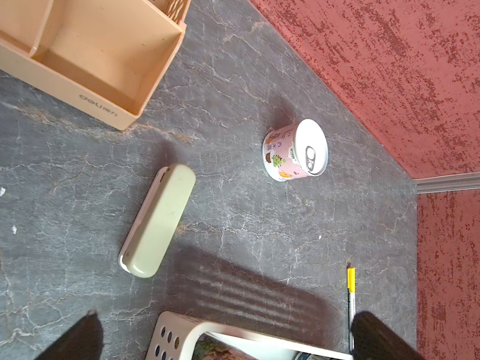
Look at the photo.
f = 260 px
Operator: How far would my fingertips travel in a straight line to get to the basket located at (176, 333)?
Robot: 15.4 cm
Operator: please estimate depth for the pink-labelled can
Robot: 34.1 cm
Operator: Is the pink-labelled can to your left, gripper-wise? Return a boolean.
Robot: false
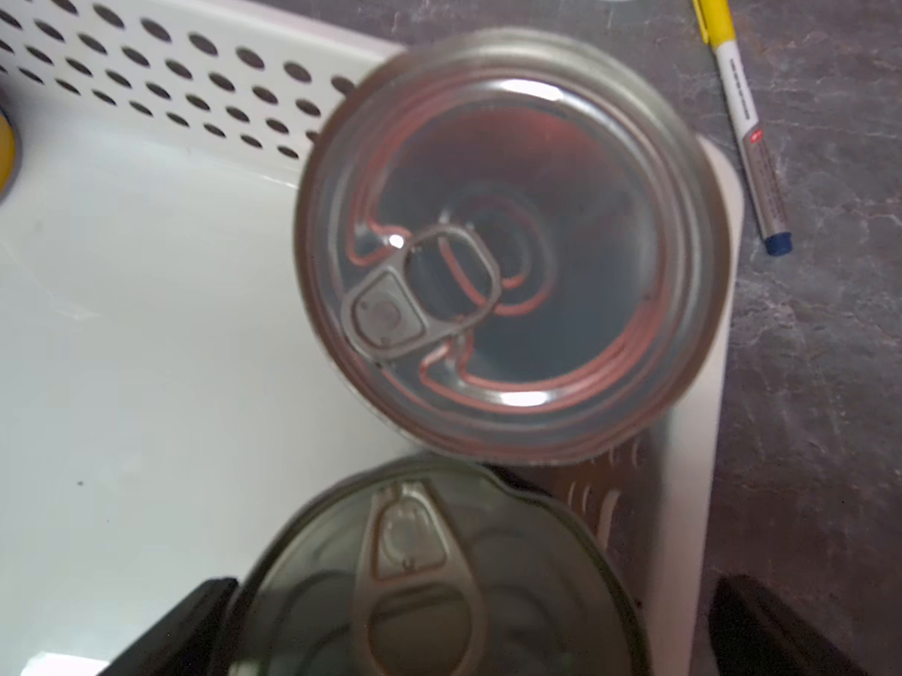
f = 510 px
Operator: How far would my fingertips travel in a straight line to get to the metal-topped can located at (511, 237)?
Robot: 6.8 cm
